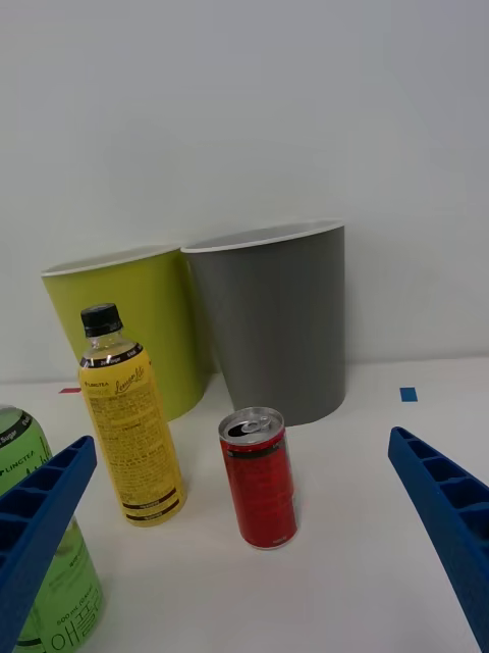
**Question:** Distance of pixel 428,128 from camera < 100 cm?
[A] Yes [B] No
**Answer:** A

